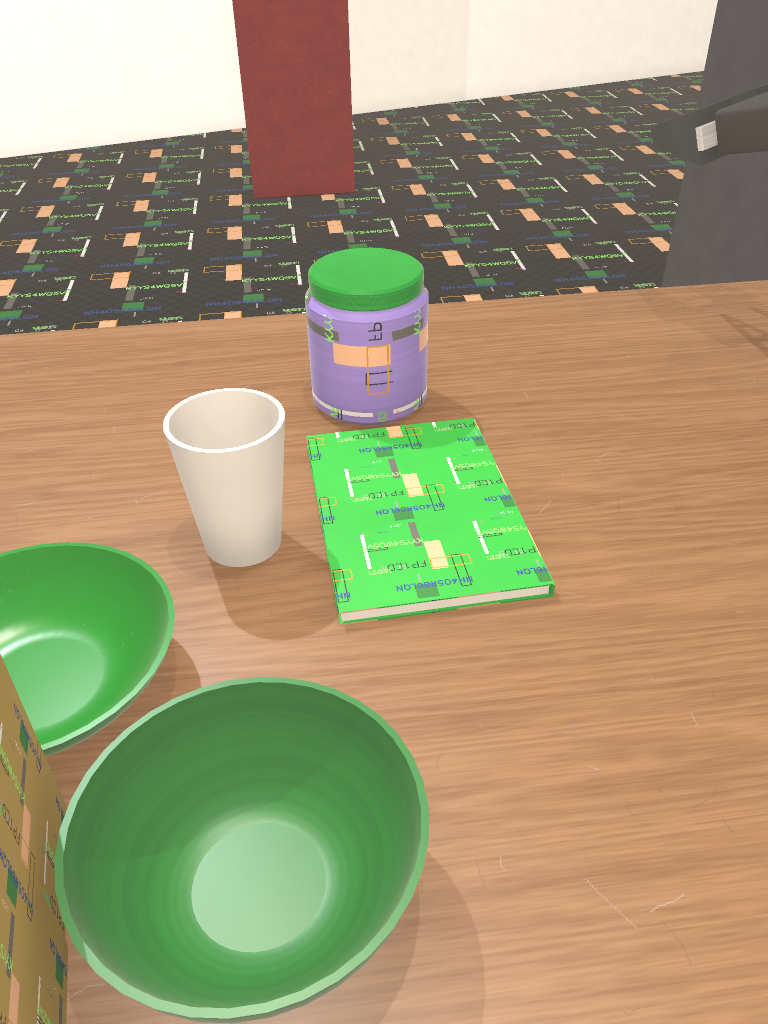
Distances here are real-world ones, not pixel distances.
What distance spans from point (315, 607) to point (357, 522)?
0.069 meters

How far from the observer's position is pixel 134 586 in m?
0.464

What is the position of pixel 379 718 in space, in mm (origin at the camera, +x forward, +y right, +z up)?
(357, -2, -87)

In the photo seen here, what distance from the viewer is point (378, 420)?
62.6cm

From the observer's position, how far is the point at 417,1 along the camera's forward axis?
376.3 cm

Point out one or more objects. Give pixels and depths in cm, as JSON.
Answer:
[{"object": "bowl", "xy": [242, 849], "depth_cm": 36.4}, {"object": "jar", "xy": [367, 335], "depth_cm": 58.3}]

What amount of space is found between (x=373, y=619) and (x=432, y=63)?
4.089 metres

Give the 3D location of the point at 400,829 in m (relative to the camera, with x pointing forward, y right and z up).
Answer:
(0.340, 0.007, -0.128)

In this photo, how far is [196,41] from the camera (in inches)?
137.99

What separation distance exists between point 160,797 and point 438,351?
1.535ft

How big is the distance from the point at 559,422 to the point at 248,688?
35.4cm

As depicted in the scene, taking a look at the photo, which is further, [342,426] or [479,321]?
[479,321]

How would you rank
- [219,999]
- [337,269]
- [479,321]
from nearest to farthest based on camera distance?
[219,999]
[337,269]
[479,321]

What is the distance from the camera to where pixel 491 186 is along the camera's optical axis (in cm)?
307.4

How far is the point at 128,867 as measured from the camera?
342 millimetres

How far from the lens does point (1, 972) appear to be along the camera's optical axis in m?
0.254

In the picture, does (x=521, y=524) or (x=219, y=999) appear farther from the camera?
(x=521, y=524)

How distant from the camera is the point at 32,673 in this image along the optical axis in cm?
44.3
